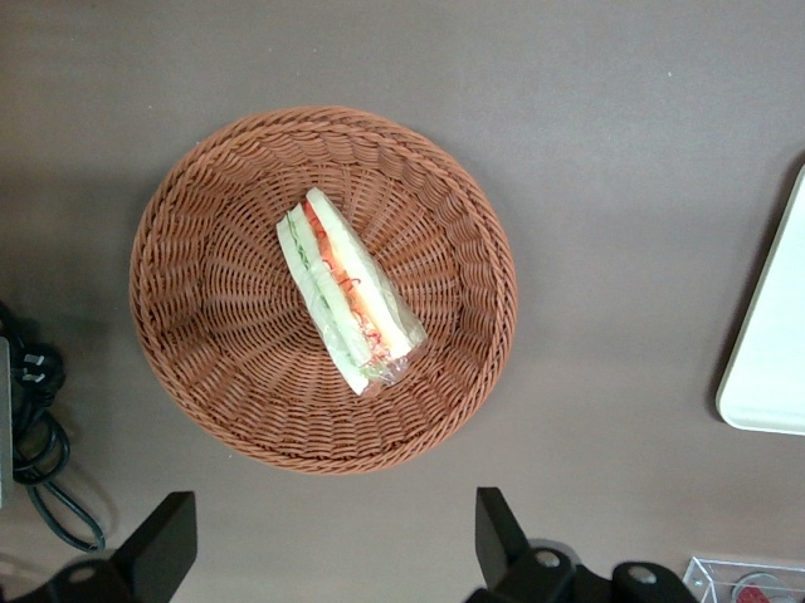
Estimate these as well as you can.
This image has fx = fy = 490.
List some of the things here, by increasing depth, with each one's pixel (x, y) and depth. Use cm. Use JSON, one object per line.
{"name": "wrapped sandwich", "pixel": [369, 332], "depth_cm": 30.8}
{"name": "brown wicker basket", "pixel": [222, 322], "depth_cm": 41.4}
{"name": "white plastic tray", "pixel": [762, 386], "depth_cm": 46.0}

